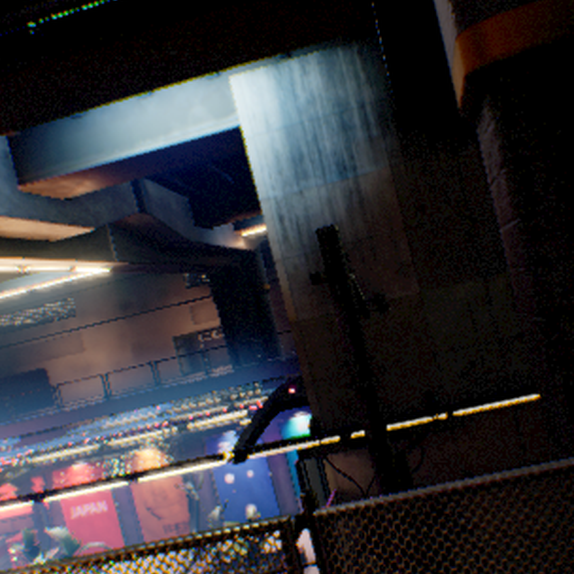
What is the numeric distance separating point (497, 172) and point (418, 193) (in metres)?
9.15

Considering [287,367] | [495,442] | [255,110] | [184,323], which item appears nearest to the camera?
[495,442]

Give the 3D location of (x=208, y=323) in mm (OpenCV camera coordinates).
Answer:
(-5927, 2962, 49899)

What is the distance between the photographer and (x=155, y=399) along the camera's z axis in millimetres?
28590

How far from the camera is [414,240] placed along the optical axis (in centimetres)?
1391

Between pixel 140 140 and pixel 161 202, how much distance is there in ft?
29.2

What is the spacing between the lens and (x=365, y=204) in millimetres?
14170

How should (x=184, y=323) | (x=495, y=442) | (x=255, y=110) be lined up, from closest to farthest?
(x=495, y=442) → (x=255, y=110) → (x=184, y=323)

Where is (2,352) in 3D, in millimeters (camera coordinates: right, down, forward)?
(-23405, 5536, 54609)

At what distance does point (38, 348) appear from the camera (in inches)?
2118

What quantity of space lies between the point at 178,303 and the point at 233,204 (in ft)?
82.1

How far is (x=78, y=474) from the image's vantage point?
29.4 metres

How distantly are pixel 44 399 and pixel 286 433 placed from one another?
1402 inches

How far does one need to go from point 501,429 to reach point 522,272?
32.4 feet

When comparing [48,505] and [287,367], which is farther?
[48,505]

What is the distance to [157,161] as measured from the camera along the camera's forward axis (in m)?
16.4

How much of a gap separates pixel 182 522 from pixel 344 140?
20855mm

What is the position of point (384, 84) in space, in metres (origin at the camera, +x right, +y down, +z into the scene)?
(2.34, -4.71, 14.00)

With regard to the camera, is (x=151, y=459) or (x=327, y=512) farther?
(x=151, y=459)

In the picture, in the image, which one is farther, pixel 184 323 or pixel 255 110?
pixel 184 323

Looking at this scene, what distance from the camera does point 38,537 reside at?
29485 millimetres

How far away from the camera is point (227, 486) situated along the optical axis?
1091 inches

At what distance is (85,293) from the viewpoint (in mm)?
52359
